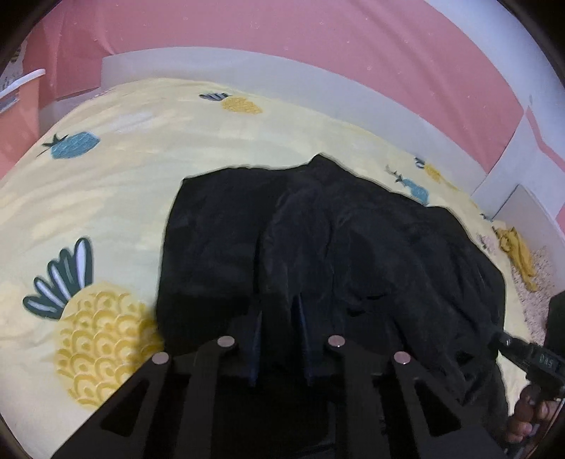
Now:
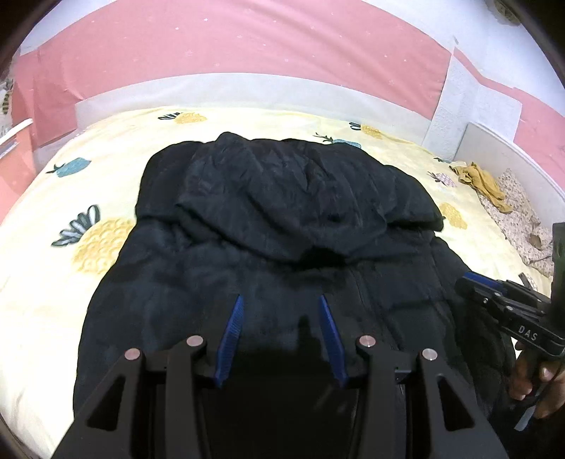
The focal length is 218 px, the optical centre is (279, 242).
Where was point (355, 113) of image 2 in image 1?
[421, 148]
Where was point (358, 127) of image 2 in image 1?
[422, 165]
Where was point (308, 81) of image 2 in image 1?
[386, 99]
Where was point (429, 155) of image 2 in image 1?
[477, 210]
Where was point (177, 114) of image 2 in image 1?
[225, 96]
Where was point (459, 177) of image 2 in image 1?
[500, 243]
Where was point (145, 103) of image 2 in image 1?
[186, 73]
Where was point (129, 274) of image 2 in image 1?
out of view
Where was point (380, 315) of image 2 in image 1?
out of view
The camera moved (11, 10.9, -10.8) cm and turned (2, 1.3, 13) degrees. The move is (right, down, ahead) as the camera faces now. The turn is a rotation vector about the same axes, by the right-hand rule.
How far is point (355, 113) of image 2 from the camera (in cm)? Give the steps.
Match in image 1: (421, 148)
Lens distortion: too large to triangulate
Depth ≈ 77.6 cm
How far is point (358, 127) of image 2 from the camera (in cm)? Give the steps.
Match in image 1: (422, 165)
Lens distortion: too large to triangulate
Depth ≈ 78.7 cm
